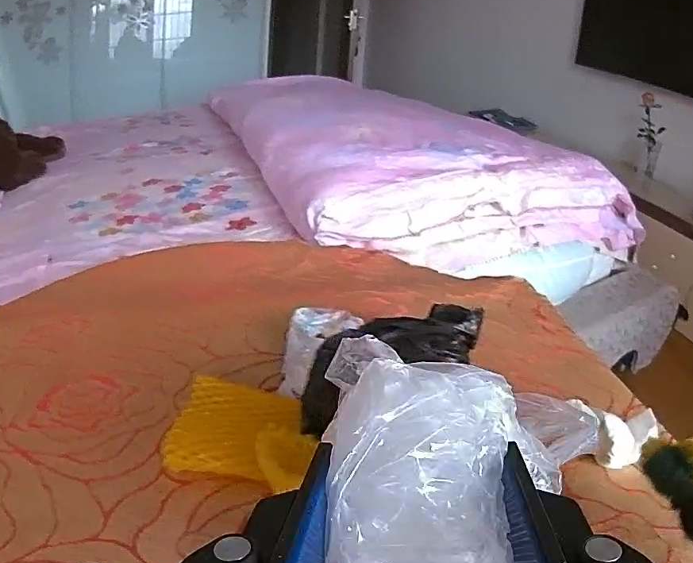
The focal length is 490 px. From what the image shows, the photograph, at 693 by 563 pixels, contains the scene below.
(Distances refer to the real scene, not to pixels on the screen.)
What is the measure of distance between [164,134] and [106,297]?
1.425 meters

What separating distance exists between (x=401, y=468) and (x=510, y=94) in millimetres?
2948

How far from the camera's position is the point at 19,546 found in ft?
0.610

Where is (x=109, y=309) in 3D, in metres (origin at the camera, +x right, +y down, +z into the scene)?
(-0.206, 0.019, 0.388)

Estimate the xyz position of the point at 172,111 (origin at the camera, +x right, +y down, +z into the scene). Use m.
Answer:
(-0.847, -0.824, 2.159)

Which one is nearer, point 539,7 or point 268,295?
point 268,295

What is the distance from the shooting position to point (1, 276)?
0.725 metres

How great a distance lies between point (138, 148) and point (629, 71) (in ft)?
6.636

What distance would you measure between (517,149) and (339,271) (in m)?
0.805

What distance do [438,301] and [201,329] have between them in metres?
0.202

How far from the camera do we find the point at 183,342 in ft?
1.151

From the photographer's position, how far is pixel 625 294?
1076 mm

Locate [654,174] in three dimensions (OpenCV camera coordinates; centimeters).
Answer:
(133.8, -51.9, 183.2)

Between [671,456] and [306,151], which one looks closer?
[671,456]

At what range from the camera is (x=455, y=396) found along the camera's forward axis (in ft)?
0.376

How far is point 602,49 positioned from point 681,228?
104.4 centimetres

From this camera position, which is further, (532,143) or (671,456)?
(532,143)

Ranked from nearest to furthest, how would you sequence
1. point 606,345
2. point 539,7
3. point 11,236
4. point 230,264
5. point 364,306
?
1. point 364,306
2. point 230,264
3. point 11,236
4. point 606,345
5. point 539,7

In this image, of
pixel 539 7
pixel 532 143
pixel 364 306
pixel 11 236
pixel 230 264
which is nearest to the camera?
pixel 364 306

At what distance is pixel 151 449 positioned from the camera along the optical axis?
0.844ft

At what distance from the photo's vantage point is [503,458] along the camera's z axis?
0.331ft

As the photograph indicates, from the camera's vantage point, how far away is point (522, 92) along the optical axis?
8.348 ft

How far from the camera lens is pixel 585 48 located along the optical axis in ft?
6.549
